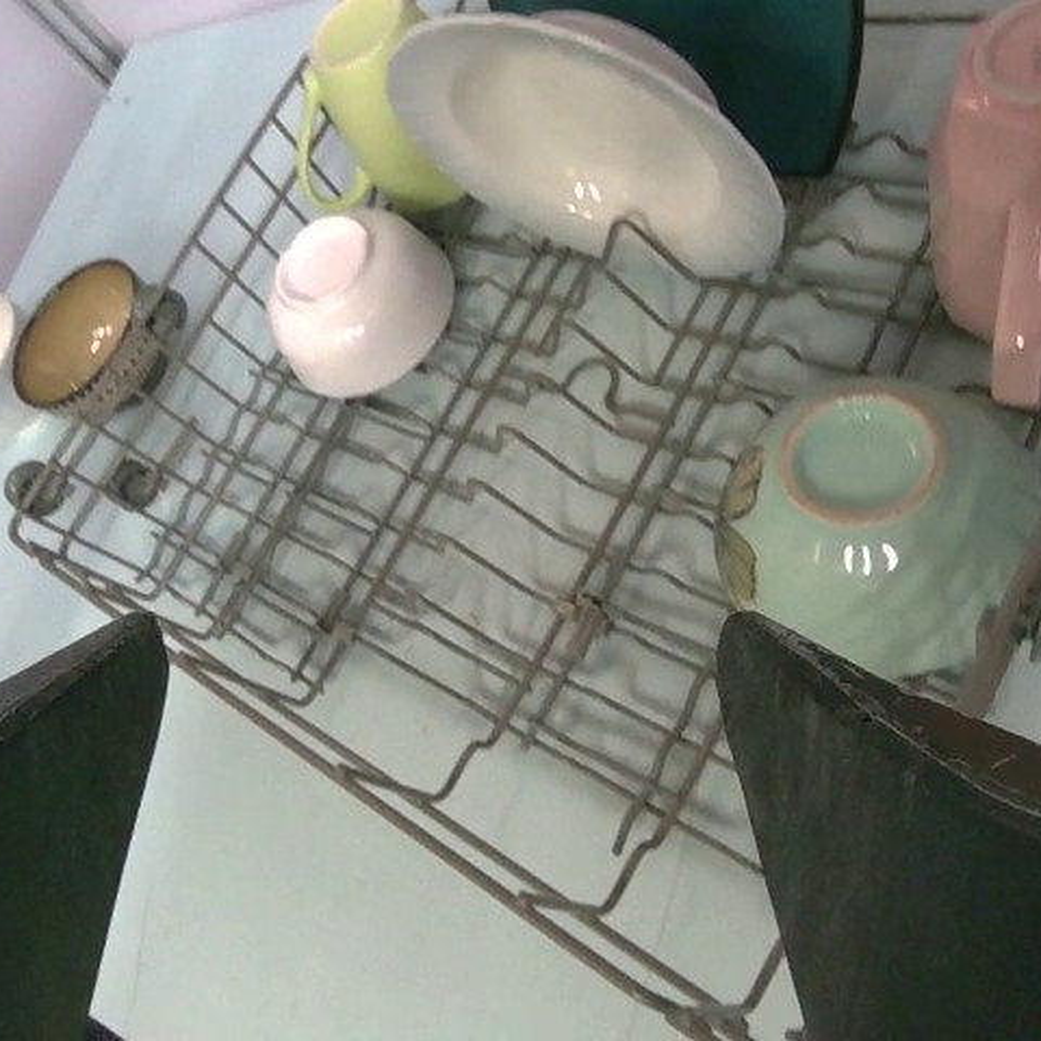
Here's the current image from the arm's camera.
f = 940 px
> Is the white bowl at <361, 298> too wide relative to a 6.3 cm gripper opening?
yes
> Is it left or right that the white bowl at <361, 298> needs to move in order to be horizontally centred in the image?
right
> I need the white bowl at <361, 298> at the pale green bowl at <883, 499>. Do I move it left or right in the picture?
right
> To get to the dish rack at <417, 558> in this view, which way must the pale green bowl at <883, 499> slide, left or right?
left
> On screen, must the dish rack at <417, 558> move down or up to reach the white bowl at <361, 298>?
up
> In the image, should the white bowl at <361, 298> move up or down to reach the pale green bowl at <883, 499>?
down
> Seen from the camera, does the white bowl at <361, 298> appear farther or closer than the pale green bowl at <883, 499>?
farther
